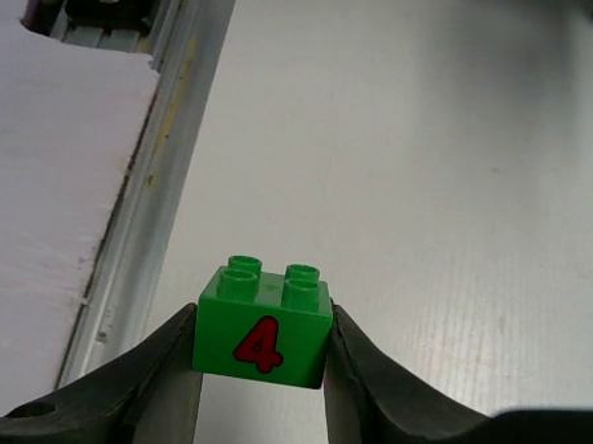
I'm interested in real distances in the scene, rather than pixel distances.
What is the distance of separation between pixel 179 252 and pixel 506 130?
233 mm

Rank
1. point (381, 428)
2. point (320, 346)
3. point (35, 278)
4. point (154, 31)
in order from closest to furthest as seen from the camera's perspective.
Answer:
1. point (381, 428)
2. point (320, 346)
3. point (35, 278)
4. point (154, 31)

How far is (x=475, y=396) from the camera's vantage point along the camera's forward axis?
287 mm

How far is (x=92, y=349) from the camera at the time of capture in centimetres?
30.7

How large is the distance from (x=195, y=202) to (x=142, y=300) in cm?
7.3

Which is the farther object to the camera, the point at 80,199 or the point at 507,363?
the point at 80,199

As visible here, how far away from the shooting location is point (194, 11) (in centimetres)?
42.0

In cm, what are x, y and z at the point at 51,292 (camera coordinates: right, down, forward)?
(-15.4, 4.4, 31.9)

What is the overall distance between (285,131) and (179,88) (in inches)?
3.56

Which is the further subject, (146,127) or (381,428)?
(146,127)

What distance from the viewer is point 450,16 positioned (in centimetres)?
40.3

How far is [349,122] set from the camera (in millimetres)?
367

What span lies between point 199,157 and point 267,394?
0.166 m

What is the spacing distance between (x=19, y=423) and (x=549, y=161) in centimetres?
35.5

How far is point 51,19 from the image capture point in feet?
1.381

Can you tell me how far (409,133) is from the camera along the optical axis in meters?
0.361

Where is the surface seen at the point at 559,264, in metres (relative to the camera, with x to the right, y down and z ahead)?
(0.160, 0.026, 0.318)

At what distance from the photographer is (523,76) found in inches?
14.86

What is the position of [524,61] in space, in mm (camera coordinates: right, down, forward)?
(164, -115, 383)

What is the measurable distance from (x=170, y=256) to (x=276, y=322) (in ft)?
0.735

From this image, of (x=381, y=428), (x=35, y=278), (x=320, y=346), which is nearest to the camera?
(x=381, y=428)

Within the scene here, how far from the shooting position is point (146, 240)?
0.338 m

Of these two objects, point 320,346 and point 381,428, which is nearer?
point 381,428
